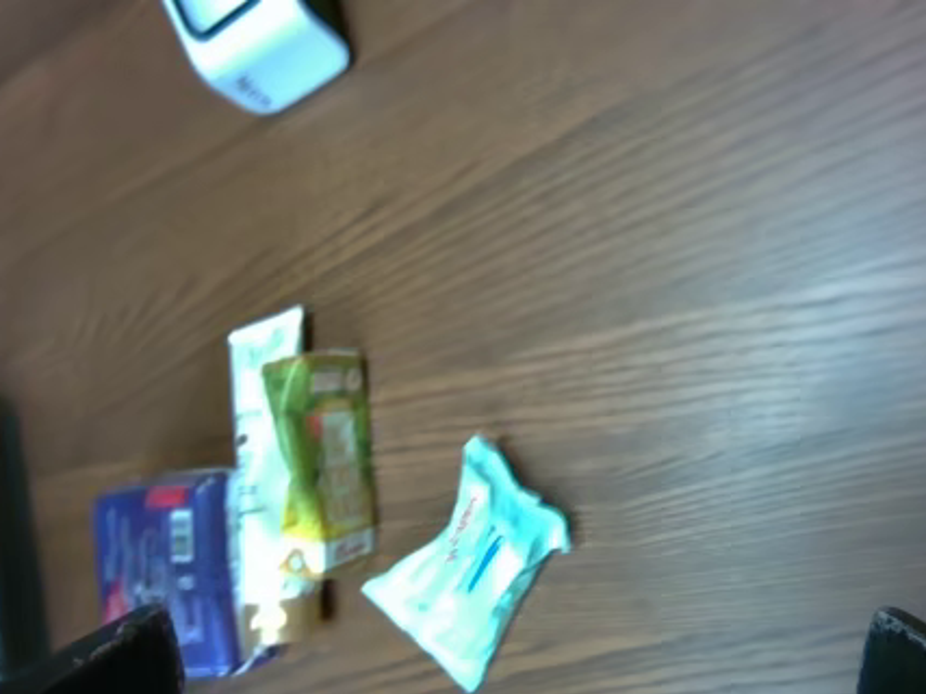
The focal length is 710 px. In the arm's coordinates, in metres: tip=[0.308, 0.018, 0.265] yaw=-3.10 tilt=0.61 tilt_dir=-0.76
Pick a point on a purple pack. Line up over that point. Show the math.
Purple pack: pixel (159, 519)
Going straight down, the gripper lands at: (768, 457)
Error right in the image: about -0.378 m
Error up in the image: about -0.056 m
Image right, in the arm's axes = (cos(yaw), sin(yaw)) = (cos(-3.10), sin(-3.10)) = (-0.999, -0.042)
Image up, in the arm's axes = (-sin(yaw), cos(yaw)) = (0.042, -0.999)
Move = error right * image right + error up * image up = -0.378 * (-0.999, -0.042) + (-0.056) * (0.042, -0.999) = (0.375, 0.072) m
New position = tip + move = (0.308, 0.018) + (0.375, 0.072) = (0.683, 0.090) m
Length of the move = sqrt(0.375^2 + 0.072^2) = 0.382 m
Lined up already (within 0.02 m)? 0.382 >= 0.02, so no
